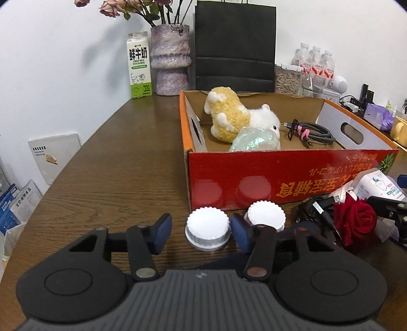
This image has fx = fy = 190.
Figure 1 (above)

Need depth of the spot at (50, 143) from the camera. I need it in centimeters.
~77.4 cm
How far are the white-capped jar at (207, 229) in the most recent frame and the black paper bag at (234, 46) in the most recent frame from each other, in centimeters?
~56.0 cm
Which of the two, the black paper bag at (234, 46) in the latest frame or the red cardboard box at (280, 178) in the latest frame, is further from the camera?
the black paper bag
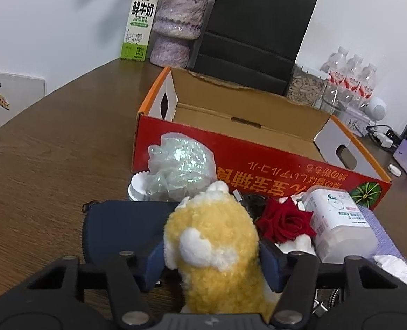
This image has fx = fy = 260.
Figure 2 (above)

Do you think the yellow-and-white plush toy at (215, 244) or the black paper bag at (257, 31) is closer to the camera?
the yellow-and-white plush toy
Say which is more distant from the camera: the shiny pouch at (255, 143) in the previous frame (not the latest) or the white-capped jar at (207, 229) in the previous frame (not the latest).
the shiny pouch
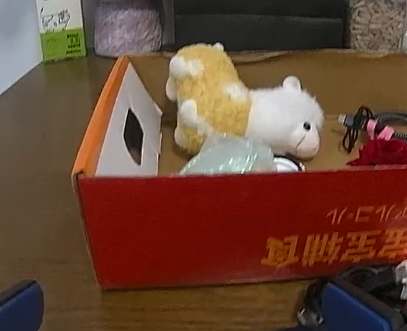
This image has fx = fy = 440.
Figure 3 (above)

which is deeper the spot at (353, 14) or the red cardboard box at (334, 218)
the spot at (353, 14)
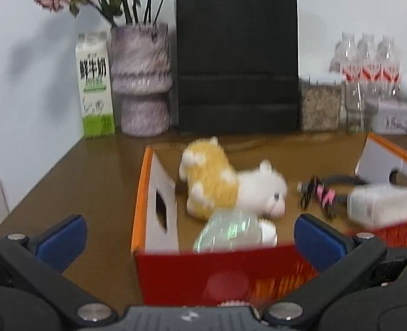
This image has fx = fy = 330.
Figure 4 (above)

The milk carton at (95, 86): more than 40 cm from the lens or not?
yes
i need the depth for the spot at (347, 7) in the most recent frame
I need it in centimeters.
~69.4 cm
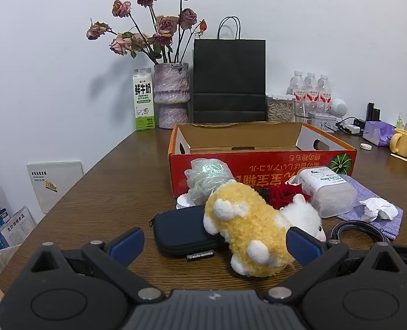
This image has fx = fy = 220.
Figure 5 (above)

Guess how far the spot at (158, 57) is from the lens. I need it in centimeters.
~70.4 cm
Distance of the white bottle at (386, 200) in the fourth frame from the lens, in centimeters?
~30.2 cm
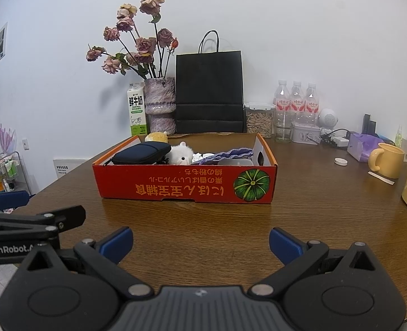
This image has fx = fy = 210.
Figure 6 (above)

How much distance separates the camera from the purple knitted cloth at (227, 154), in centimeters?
~36.2 cm
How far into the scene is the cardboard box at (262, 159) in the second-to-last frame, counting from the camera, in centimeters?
~32.7 cm
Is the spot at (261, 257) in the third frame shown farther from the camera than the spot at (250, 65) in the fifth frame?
no
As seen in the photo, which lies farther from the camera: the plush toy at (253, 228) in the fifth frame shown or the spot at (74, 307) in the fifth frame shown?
the plush toy at (253, 228) in the fifth frame shown
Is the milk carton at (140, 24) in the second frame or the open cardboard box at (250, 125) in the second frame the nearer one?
the open cardboard box
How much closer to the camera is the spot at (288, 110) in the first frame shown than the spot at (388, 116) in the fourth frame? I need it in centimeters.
30.1 cm
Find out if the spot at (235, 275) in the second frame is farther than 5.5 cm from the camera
yes
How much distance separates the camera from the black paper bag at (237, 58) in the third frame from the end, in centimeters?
~64.4 cm
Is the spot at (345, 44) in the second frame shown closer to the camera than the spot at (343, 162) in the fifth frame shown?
no
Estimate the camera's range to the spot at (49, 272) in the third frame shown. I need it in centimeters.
~24.4 cm
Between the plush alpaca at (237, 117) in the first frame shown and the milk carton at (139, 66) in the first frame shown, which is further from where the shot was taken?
the milk carton
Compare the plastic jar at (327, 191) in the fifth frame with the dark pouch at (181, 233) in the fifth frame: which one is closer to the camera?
the dark pouch
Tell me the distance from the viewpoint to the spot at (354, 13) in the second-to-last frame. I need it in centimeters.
~66.8 cm
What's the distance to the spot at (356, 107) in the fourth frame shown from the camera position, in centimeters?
~67.4 cm
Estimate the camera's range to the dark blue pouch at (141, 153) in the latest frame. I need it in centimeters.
~36.9 cm
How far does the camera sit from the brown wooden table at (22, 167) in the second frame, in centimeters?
~24.1 cm
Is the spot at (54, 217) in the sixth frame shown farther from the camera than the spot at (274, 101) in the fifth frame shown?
no
